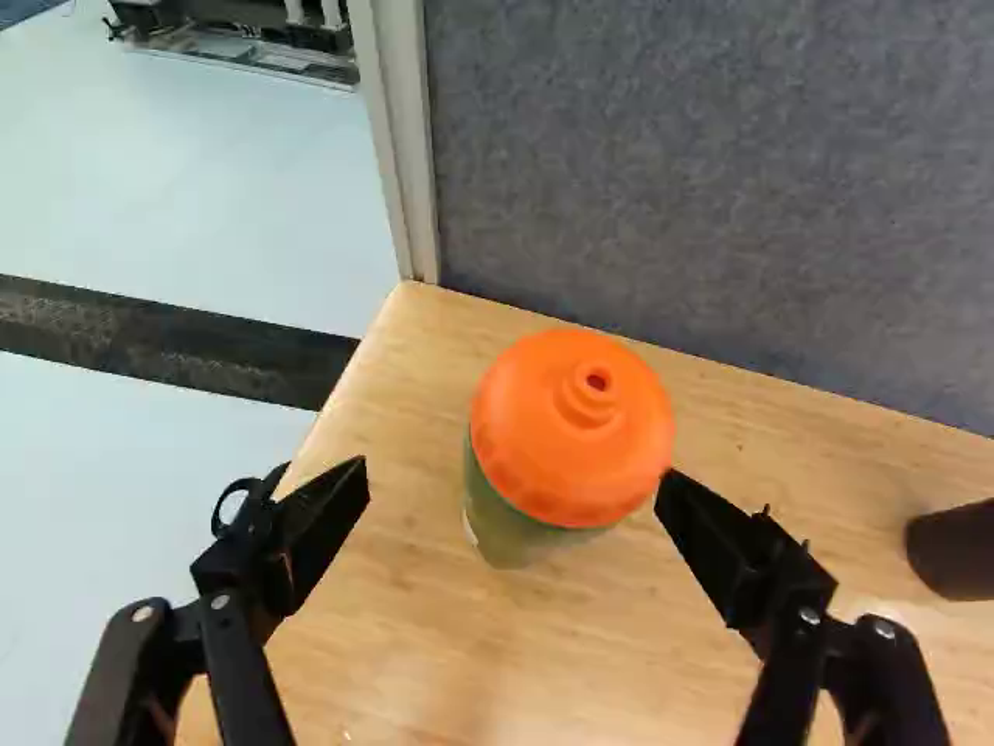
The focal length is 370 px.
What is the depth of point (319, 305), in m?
1.240
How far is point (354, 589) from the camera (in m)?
0.266
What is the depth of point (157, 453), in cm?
96.3
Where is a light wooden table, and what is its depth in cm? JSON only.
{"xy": [421, 622], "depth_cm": 26.0}
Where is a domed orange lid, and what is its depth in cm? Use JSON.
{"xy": [572, 425], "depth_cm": 11.2}
